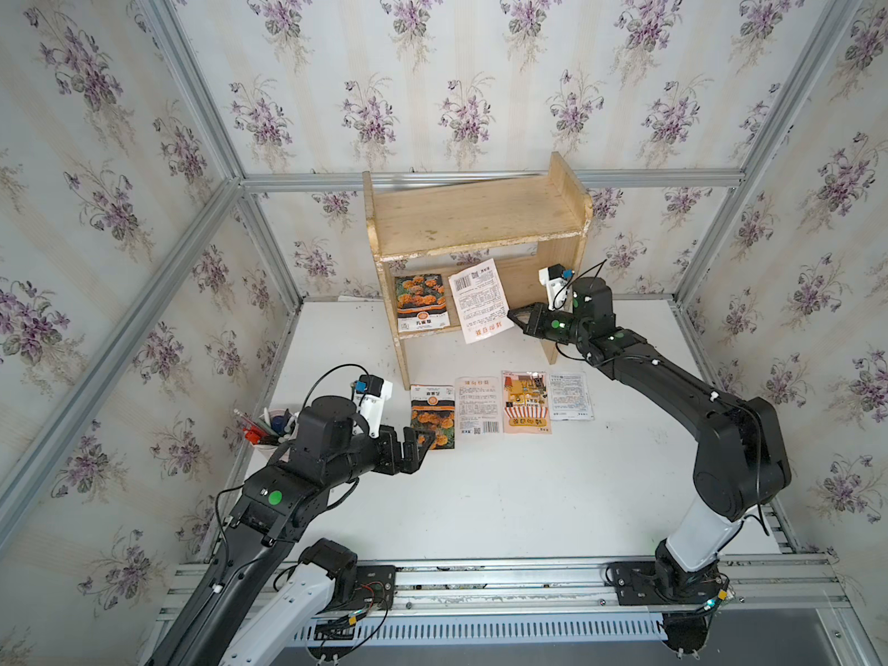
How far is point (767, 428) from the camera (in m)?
0.48
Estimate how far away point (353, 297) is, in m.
1.26
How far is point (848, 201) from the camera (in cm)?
75.6
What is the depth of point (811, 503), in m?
0.82
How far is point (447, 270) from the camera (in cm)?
100.1
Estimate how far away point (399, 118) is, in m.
0.89
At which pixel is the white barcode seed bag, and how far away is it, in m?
(478, 398), 1.009 m
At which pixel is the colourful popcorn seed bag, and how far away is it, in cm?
(525, 395), 101.1 cm
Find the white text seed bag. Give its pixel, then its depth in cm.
(570, 396), 101.0 cm
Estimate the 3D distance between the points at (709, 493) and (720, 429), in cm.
9.8
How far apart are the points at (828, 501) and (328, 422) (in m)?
0.94
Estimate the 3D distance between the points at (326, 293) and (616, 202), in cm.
87.4
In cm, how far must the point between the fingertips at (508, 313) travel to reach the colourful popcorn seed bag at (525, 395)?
25.8
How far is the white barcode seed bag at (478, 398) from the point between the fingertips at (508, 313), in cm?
26.3
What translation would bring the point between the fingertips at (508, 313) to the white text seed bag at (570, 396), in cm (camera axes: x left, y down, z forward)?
-16.8, 19.7, 15.8
